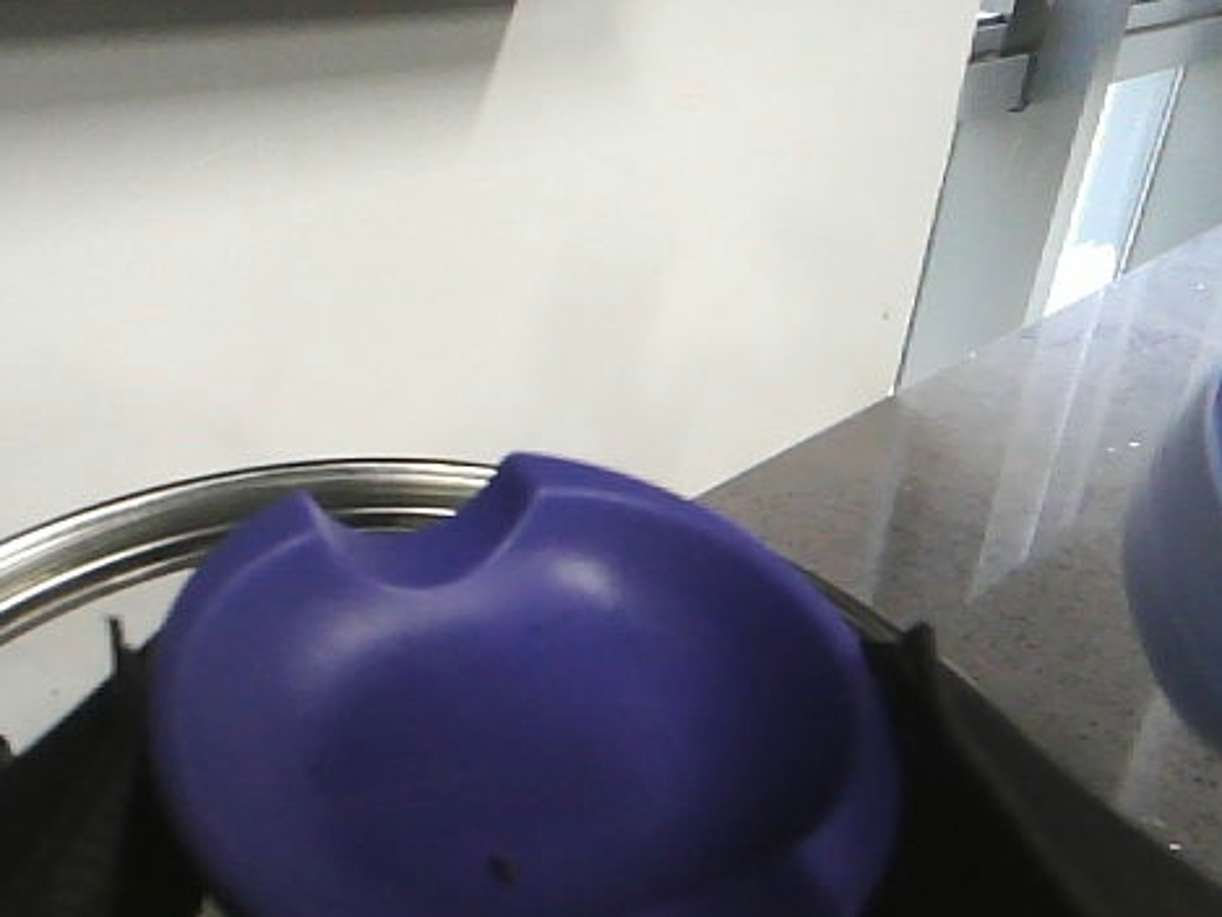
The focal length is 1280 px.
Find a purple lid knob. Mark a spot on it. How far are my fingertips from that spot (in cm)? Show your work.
Where the fingertips would meet: pixel (539, 719), depth: about 11.6 cm
Purple lid knob: pixel (538, 759), depth: about 10.1 cm
Forward = object depth - fingertip depth = 10.1 - 11.6 = -1.5 cm
Right of the fingertips: about 0.0 cm
Down from the fingertips: about -0.1 cm
Distance = sqrt(forward^2 + right^2 + down^2) = sqrt((-1.5)^2 + 0.0^2 + (-0.1)^2) = 1.5 cm
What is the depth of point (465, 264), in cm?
51.5
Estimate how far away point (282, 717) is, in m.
0.098
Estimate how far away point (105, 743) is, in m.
0.094
